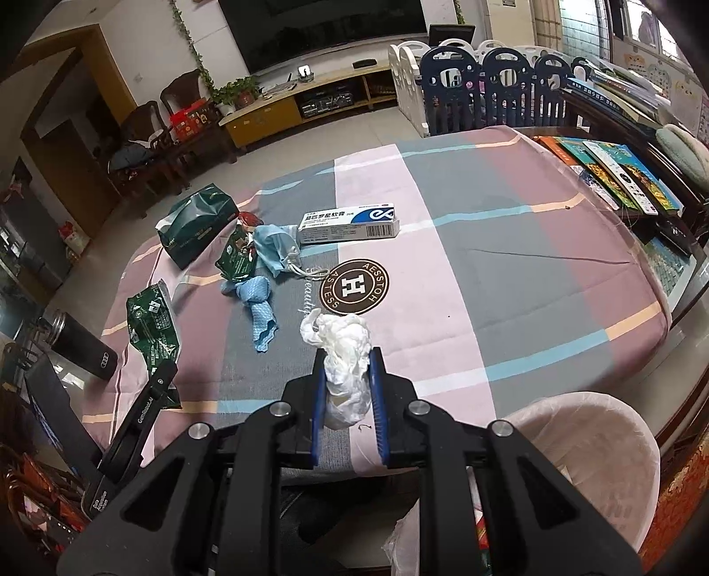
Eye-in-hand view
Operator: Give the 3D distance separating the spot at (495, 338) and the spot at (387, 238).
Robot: About 7.4 inches.
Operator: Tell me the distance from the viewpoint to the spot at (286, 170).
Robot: About 65.3 inches.
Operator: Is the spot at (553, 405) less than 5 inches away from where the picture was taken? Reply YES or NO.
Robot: NO.
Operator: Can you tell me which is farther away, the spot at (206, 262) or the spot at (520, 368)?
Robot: The spot at (206, 262).
